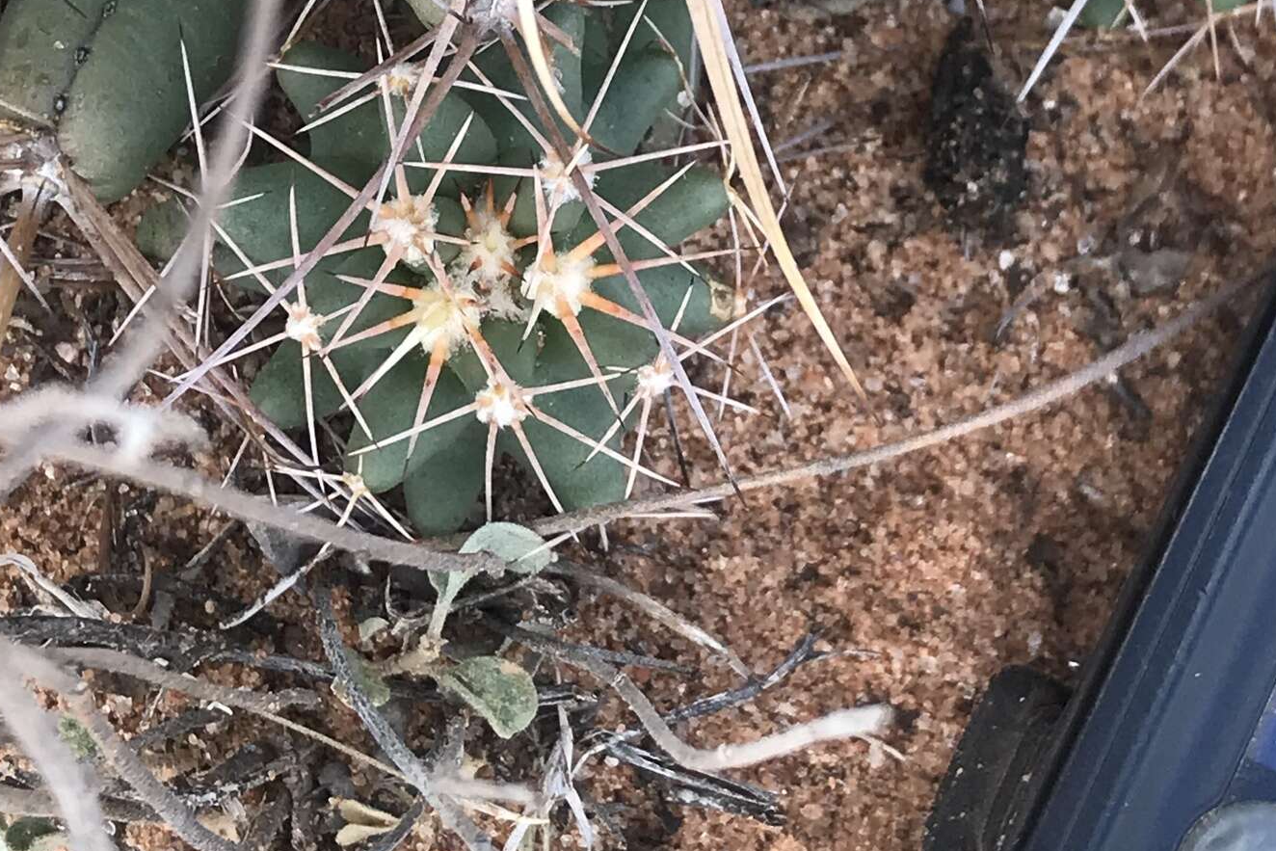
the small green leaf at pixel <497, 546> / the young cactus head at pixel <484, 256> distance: 1.7 centimetres.
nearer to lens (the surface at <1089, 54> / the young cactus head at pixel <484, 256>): The young cactus head at pixel <484, 256>.
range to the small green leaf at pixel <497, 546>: 11.1 centimetres.
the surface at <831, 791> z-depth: 13.3 centimetres.
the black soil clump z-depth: 13.5 centimetres.
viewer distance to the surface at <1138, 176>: 13.8 centimetres.
